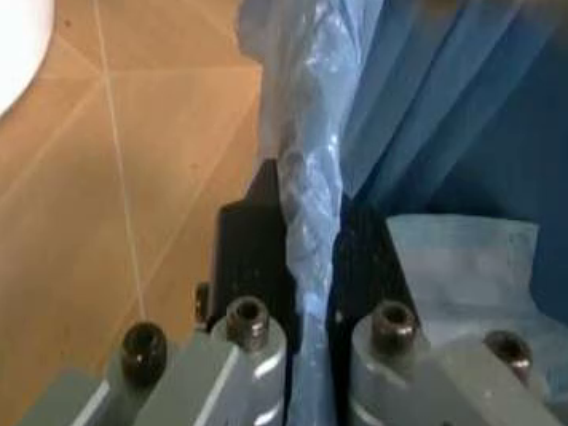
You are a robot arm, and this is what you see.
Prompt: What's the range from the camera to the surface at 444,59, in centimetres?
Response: It's roughly 18.9 centimetres from the lens.

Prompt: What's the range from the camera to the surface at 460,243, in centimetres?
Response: It's roughly 23.9 centimetres from the lens.

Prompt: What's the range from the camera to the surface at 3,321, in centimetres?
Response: It's roughly 42.0 centimetres from the lens.

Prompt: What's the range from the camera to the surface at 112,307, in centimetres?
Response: It's roughly 45.9 centimetres from the lens.

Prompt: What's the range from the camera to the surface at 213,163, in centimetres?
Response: It's roughly 55.4 centimetres from the lens.

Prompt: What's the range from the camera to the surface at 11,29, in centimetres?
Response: It's roughly 44.3 centimetres from the lens.

